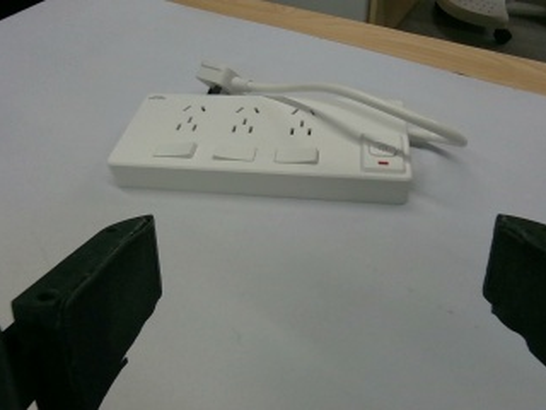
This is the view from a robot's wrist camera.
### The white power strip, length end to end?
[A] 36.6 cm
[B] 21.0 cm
[B]

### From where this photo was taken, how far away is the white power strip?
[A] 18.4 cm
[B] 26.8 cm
[B]

